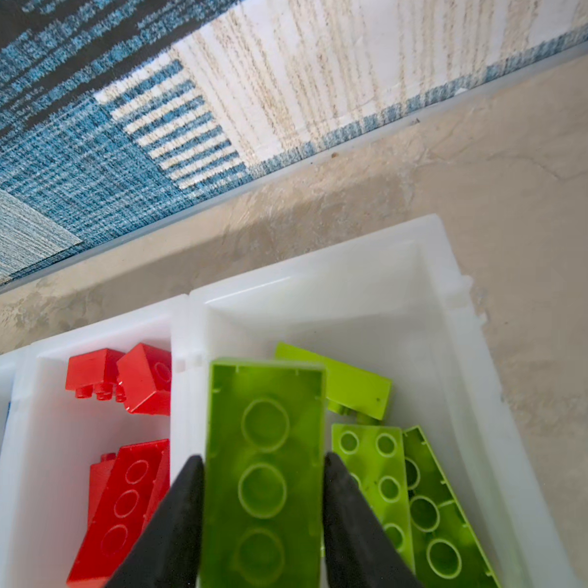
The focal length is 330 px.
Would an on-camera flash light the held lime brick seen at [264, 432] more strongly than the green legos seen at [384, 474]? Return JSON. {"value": "yes"}
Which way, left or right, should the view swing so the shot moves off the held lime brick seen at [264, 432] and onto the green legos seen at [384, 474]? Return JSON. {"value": "right"}
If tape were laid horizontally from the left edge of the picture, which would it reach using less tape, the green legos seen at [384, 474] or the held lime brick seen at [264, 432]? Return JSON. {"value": "the held lime brick"}
